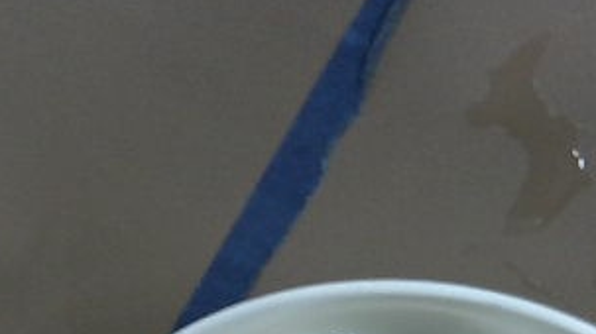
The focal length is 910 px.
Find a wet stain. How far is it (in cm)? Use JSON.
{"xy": [512, 107], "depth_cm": 16.4}
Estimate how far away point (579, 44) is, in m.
0.161
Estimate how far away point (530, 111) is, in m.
0.164
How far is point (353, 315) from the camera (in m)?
0.168
